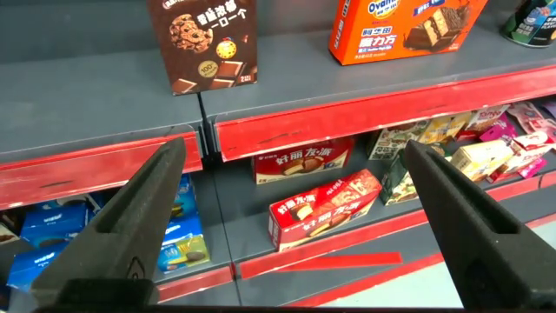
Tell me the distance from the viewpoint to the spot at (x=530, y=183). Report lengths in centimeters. 81.0
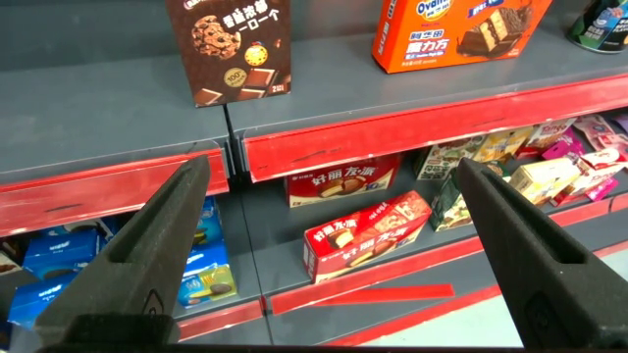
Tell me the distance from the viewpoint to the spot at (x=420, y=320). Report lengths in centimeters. 71.9
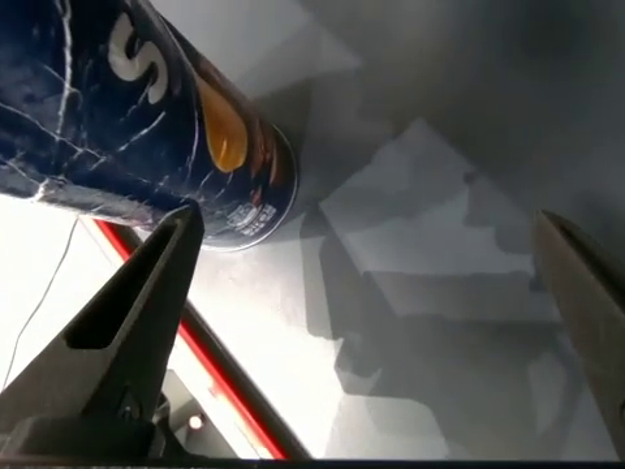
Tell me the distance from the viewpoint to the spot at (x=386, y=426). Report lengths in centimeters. 17.6
